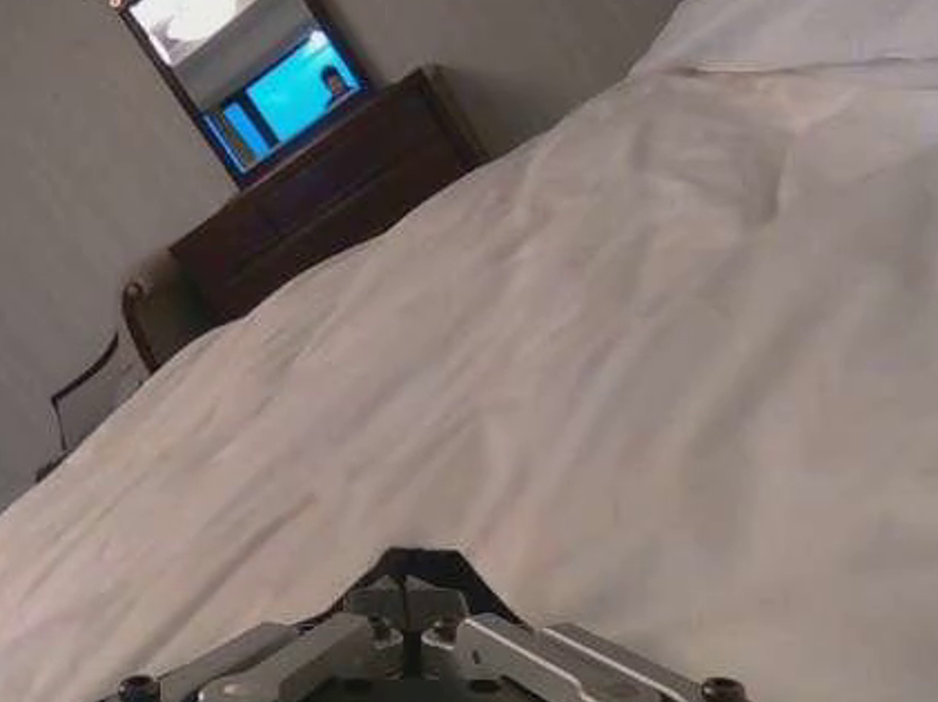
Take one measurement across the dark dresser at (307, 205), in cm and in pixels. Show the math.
Physical size ≈ 115.8 cm
Edge pixels: (190, 279), (455, 114)
Apparent size = √((455 − 190)² + (279 − 114)²) = 312 px
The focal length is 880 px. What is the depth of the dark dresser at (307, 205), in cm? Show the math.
Depth = focal length × physical size ÷ apparent size = 880 × 115.8 ÷ 312 = 326.6 cm
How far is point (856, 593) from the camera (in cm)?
22.0
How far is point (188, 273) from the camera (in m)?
3.351
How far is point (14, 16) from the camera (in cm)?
357.7
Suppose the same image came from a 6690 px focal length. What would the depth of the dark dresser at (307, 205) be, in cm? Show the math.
Depth = focal length × physical size ÷ apparent size = 6690 × 115.8 ÷ 312 = 2483.0 cm
